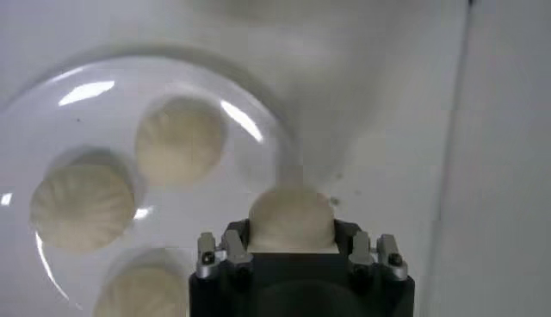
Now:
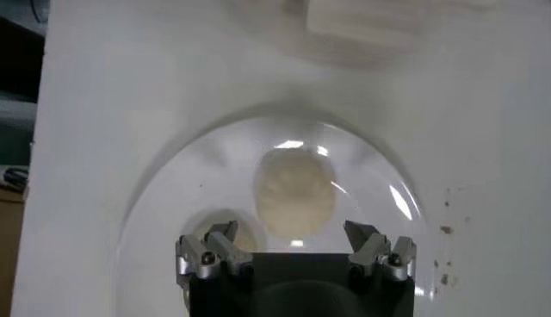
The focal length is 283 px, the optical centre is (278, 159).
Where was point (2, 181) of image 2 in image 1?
out of view
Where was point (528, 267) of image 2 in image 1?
hidden
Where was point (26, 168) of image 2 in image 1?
out of view
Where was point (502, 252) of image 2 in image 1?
hidden
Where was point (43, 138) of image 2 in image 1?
out of view
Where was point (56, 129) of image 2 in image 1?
out of view
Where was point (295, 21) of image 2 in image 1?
out of view
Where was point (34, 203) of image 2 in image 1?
out of view
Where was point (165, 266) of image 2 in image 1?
[25, 200]
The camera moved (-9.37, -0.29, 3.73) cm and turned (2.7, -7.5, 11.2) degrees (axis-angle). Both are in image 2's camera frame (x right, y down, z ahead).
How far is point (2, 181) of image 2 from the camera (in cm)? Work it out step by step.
Same point in image 1: out of view, so can't triangulate
Depth ≈ 73.2 cm
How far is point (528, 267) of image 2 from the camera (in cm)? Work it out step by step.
Same point in image 1: hidden, so can't triangulate
Depth ≈ 33.6 cm
